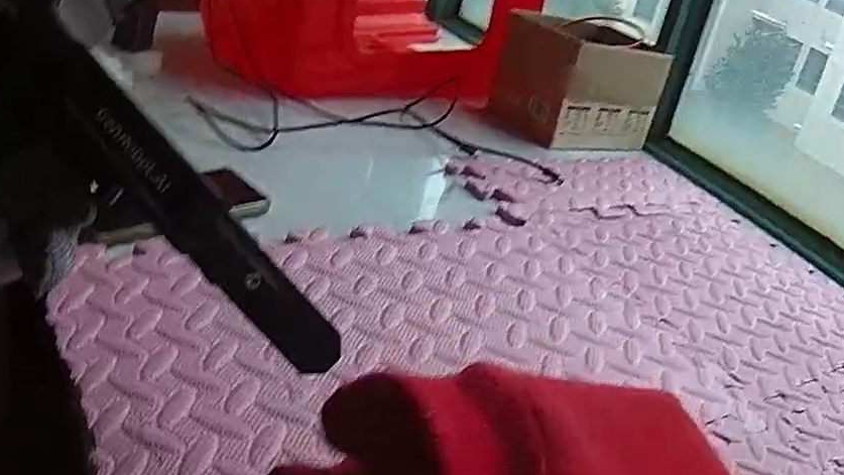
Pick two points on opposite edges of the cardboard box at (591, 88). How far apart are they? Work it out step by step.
True span ≈ 21.2 cm
Edge pixels: (498, 67), (656, 103)
Apparent span = √((656 − 498)² + (103 − 67)²) = 162 px
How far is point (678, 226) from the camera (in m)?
0.764
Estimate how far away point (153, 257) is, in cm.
45.1
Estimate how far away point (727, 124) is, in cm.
94.2
